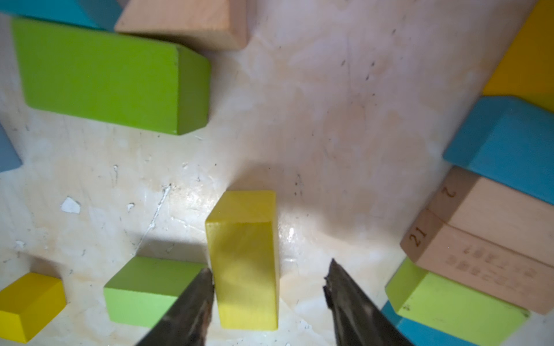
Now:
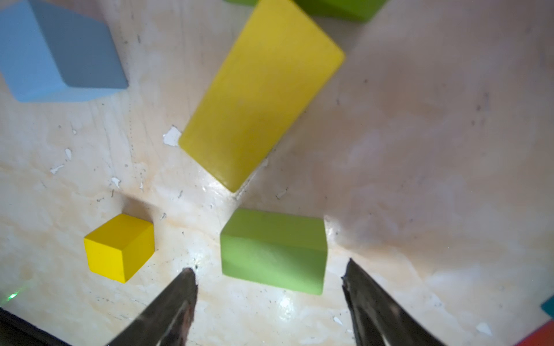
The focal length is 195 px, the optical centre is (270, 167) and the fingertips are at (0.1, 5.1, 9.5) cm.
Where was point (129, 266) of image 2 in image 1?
[31, 326]
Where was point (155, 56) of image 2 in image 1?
[43, 141]
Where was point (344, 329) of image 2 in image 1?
out of view
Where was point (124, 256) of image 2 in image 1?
[23, 319]
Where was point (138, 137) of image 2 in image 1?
[37, 205]
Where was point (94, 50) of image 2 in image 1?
out of view
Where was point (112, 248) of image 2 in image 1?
[9, 313]
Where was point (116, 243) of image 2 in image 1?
[14, 307]
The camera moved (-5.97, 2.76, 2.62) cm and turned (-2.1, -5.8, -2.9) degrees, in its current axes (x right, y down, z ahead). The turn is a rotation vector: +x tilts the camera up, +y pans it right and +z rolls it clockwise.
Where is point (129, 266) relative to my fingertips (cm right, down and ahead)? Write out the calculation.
Match in image 1: (31, 326)
Lens distortion: small
With the camera's turn undone = (31, 326) rotated by (2.1, 5.8, 2.9) degrees = (74, 288)
Disparity in x = 74 - 129 = -55 px
Pixels from centre = 74 - 270 = -196 px
Depth = (focal length × move right - pixels from centre × move ahead) / disparity = (195 × (-5.97) - (-196) × 2.62) / (-55) = (-1164.15 - (-513.52)) / (-55) = -650.63 / (-55) = 11.8 cm
Right of the camera ≈ -8.6 cm
Down from the camera ≈ 5.6 cm
From the fingertips = (right, down, depth) - fingertips = (-8.6, 5.6, 11.8) - (0.1, 5.1, 9.5) = (-8.7, 0.5, 2.3) cm
Between the fingers? no
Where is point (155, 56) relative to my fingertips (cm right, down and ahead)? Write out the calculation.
Match in image 1: (43, 141)
Lens distortion: small
With the camera's turn undone = (43, 141) rotated by (2.1, 5.8, 2.9) degrees = (85, 127)
Disparity in y = 127 - 56 = 71 px
Pixels from centre = 127 - 167 = -40 px
Depth = (focal length × move down - pixels from centre × move ahead) / disparity = (195 × 2.76 - (-40) × 2.62) / 71 = (538.2 - (-104.8)) / 71 = 643 / 71 = 9.1 cm
Right of the camera ≈ -5.4 cm
Down from the camera ≈ -4.8 cm
From the fingertips = (right, down, depth) - fingertips = (-5.4, -4.8, 9.1) - (0.1, 5.1, 9.5) = (-5.5, -9.9, -0.4) cm
Between the fingers? no
